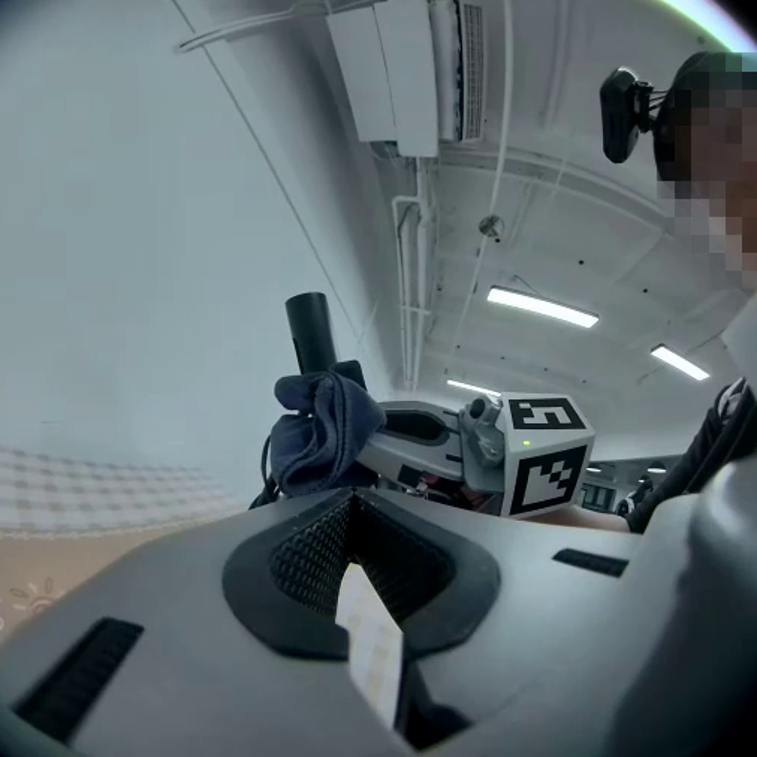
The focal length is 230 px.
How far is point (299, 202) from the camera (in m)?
1.140
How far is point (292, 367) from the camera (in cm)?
152.7
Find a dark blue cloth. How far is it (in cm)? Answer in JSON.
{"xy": [317, 445], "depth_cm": 14.2}
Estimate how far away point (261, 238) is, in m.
0.982
